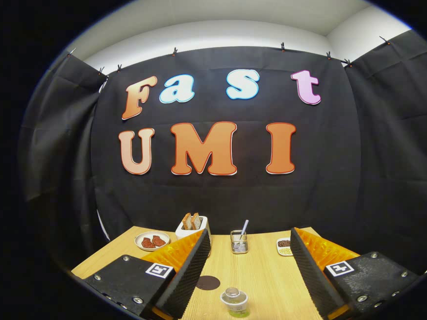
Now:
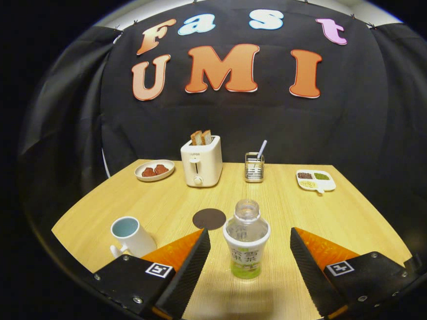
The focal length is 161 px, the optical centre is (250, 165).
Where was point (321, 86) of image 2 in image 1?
[295, 159]
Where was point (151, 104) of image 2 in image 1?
[141, 179]
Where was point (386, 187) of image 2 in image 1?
[366, 234]
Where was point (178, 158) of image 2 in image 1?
[172, 232]
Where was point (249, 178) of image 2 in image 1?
[236, 250]
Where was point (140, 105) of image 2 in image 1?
[131, 177]
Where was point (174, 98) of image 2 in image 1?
[162, 176]
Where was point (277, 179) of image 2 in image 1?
[260, 249]
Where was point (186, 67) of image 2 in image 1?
[170, 146]
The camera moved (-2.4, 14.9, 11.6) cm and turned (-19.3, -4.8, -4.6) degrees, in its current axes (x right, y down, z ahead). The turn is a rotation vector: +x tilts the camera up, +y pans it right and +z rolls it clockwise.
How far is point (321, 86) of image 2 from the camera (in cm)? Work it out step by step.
In image 1: (295, 159)
Lens distortion: too large to triangulate
Depth by eye ≈ 59.2 cm
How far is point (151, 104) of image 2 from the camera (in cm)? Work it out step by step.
In image 1: (141, 179)
Lens distortion: too large to triangulate
Depth by eye ≈ 69.5 cm
